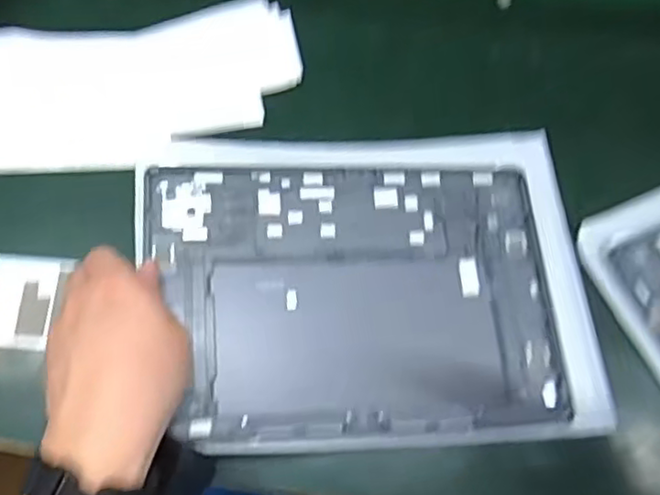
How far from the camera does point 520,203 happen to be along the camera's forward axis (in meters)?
0.45

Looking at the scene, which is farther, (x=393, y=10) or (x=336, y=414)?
(x=393, y=10)

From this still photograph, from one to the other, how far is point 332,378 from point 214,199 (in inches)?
5.22

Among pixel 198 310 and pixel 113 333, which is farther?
pixel 198 310

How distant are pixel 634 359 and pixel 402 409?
155 mm

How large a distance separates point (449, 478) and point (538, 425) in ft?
0.21

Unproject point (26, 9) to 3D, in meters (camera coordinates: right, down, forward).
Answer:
(-0.243, -0.190, 0.476)

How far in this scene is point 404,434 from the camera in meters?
0.39

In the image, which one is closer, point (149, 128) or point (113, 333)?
point (113, 333)

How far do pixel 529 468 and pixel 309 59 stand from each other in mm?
315

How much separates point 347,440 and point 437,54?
0.967 feet

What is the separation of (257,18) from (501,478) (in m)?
0.37

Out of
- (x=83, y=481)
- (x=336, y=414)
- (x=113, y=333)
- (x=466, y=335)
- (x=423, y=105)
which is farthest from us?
(x=423, y=105)

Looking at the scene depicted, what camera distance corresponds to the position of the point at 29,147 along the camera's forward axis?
0.44 metres

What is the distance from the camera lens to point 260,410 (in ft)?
1.22

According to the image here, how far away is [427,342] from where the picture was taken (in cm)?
41.4

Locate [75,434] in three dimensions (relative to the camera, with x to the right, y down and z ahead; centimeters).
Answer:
(-11.7, 8.6, 28.2)

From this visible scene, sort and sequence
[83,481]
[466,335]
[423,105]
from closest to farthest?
[83,481]
[466,335]
[423,105]

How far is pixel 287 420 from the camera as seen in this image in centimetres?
37.5

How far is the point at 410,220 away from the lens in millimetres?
435

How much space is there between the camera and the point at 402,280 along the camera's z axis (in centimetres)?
42.1

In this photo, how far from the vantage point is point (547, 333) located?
431 millimetres

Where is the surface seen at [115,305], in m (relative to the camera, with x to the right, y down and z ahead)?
(-0.109, 0.030, 0.314)
